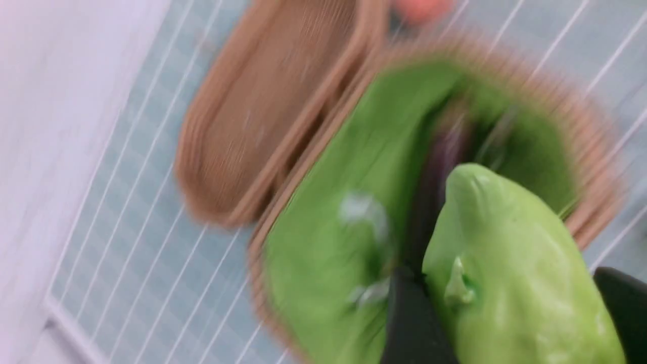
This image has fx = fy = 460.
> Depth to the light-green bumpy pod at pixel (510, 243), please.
9.4 cm
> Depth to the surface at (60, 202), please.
59.6 cm
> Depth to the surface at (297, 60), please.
41.6 cm
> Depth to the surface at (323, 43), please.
40.2 cm
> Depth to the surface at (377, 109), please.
31.2 cm
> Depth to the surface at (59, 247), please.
63.9 cm
